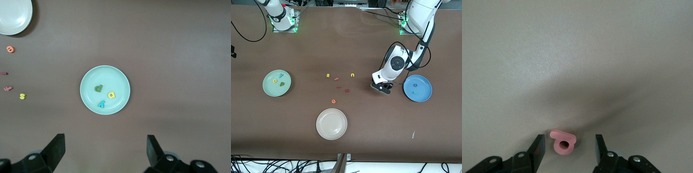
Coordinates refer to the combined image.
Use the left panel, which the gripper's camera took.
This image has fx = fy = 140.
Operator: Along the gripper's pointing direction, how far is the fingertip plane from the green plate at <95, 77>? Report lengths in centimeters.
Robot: 40.9
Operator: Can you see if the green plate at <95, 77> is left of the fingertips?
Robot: yes
